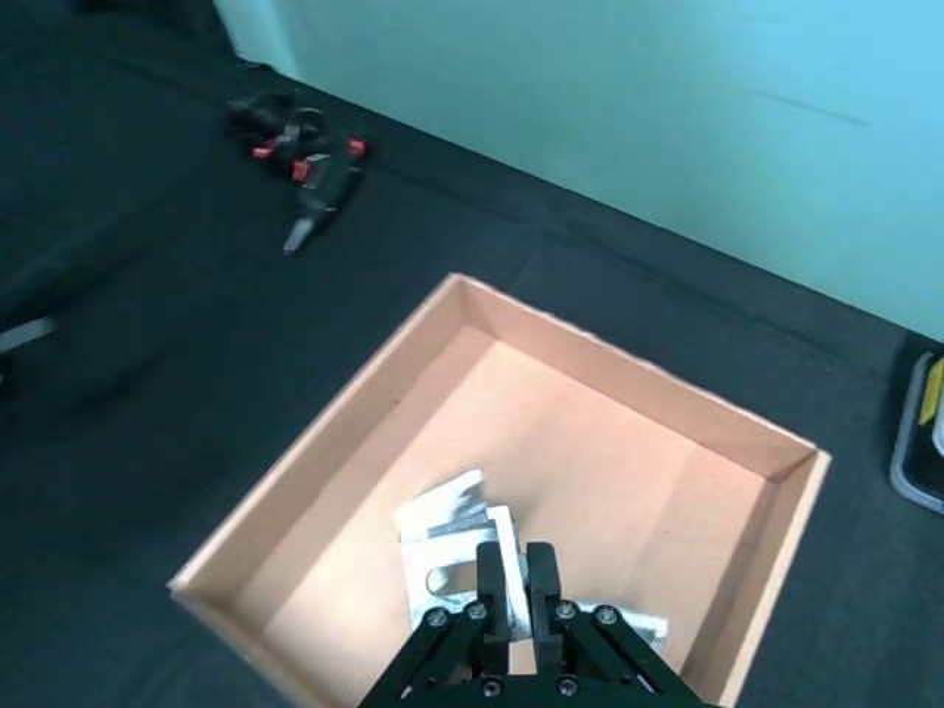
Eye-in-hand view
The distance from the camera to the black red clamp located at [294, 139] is 400mm.
